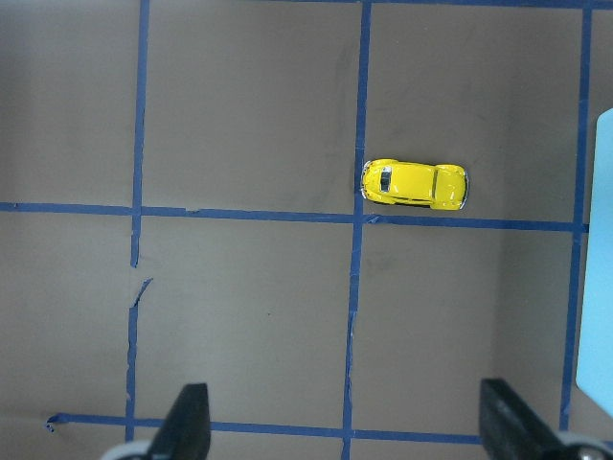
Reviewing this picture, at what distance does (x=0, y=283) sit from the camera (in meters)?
0.50

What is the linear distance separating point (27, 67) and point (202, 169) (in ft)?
0.75

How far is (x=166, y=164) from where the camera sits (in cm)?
49.1

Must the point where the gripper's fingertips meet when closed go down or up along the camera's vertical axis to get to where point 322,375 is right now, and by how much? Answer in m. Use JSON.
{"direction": "down", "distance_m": 0.105}

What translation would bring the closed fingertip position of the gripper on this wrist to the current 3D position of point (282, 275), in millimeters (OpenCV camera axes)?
(-44, -6, 333)

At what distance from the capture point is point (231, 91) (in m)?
0.49

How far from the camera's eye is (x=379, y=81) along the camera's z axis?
0.48 meters

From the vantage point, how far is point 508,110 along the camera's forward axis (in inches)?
18.85

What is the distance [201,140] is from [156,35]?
0.409 ft

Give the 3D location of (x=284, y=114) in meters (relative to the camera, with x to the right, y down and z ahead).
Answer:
(-0.030, -0.123, 0.486)

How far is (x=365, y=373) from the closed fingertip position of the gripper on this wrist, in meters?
0.35

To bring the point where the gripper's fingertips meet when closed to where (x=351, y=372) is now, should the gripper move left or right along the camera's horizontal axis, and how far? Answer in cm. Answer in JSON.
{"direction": "right", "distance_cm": 3.3}

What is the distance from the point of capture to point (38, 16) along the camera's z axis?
1.606ft

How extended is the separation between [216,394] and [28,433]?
226mm

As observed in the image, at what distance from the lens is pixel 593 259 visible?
1.535ft

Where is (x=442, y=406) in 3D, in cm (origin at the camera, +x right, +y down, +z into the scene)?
(14.5, 20.0, 49.1)

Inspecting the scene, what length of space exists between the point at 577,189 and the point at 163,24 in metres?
0.49

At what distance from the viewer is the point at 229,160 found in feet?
1.61

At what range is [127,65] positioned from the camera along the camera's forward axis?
48.9cm

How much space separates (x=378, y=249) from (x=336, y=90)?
0.591 feet

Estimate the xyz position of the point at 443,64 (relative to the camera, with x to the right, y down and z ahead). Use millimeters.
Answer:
(142, -176, 479)

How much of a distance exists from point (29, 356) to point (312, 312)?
1.078ft
